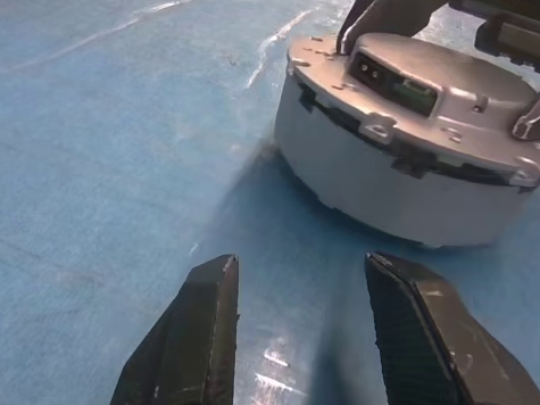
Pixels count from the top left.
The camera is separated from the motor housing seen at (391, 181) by 12.0 cm.
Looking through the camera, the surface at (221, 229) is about 13.5 cm away.
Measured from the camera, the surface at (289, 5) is 30.4 cm away.
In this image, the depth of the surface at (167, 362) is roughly 5.9 cm.
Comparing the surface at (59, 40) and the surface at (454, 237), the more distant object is the surface at (59, 40).
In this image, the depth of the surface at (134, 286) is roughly 11.2 cm.
